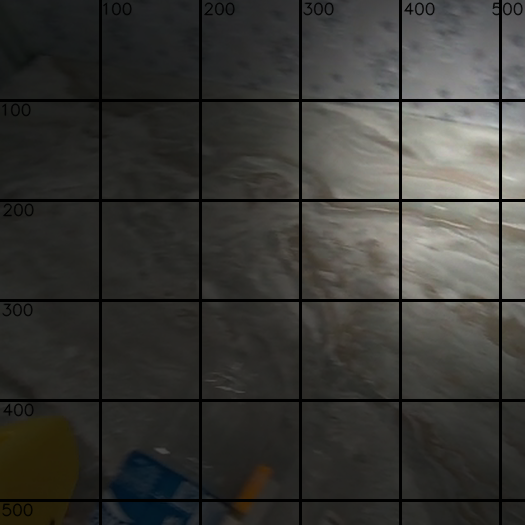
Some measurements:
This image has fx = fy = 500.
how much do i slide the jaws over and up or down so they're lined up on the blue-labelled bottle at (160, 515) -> Go 7.8 centimeters left and 15.4 centimeters down.
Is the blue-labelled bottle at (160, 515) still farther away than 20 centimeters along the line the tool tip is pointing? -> No.
